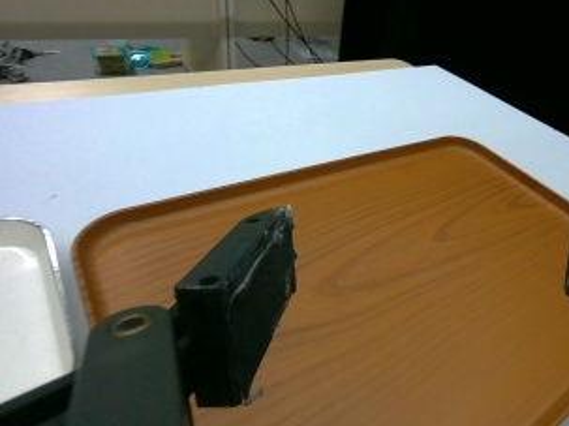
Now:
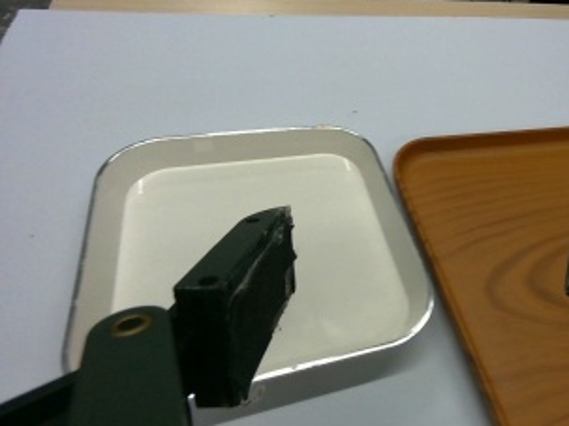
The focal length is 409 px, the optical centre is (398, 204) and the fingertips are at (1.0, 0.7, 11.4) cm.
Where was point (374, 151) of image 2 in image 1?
[44, 235]
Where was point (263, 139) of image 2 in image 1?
out of view
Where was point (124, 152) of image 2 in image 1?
out of view
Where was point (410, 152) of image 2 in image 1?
[100, 228]
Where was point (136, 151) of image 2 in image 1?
out of view
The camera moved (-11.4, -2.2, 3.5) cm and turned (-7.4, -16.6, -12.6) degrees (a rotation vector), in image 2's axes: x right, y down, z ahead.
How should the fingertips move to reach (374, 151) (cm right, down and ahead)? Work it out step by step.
Match in image 1: (44, 235)
Lens distortion: small
Corrected for the turn = (44, 235) rotated by (7.4, 16.6, 12.6) degrees = (218, 128)
Shift in x = 218 - 374 = -156 px
Pixels from centre = 218 - 398 = -180 px
Depth = (focal length × move right - pixels from centre × move ahead) / shift = (409 × (-11.4) - (-180) × 3.5) / (-156) = (-4662.6 - (-630)) / (-156) = -4032.6 / (-156) = 25.8 cm
Right of the camera = (x - centre x) × depth / focal length = (374 - 398) × 25.8 / 409 = -1.5 cm
Down from the camera = (y - centre y) × depth / focal length = (151 - 204) × 25.8 / 409 = -3.3 cm
Offset = (right, down, depth) - fingertips = (-1.5, -3.3, 25.8) - (1.0, 0.7, 11.4) = (-2.5, -4.0, 14.4) cm
Between the fingers? no
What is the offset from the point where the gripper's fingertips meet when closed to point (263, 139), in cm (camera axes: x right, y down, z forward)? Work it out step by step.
Match in image 1: out of view, so can't triangulate
Depth ≈ 26.0 cm
Right of the camera = (x - centre x) × depth / focal length = (263 - 398) × 26.0 / 409 = -8.6 cm
Down from the camera = (y - centre y) × depth / focal length = (139 - 204) × 26.0 / 409 = -4.1 cm
Offset = (right, down, depth) - fingertips = (-8.6, -4.1, 26.0) - (1.0, 0.7, 11.4) = (-9.6, -4.8, 14.6) cm
Between the fingers? no
